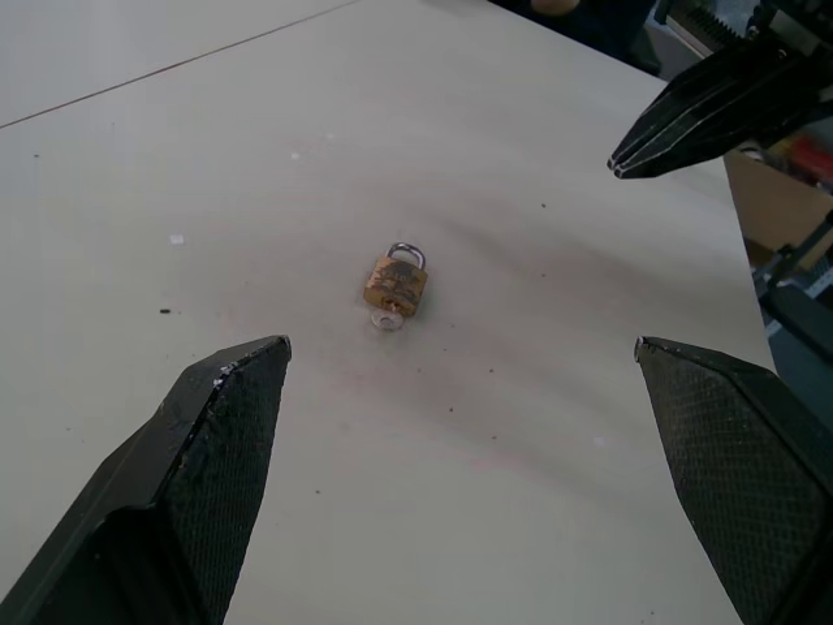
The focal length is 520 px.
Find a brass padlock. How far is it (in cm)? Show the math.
Position in the image: (397, 280)
Endpoints: (374, 269), (423, 286)
Apparent size = √((423 − 374)² + (286 − 269)²) = 52 px
True size ≈ 2.2 cm
Depth = focal length × true size / apparent size = 520 × 2.2 / 52 = 22.0 cm
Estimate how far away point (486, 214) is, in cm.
28.7
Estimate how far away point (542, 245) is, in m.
0.283
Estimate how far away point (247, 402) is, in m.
0.079
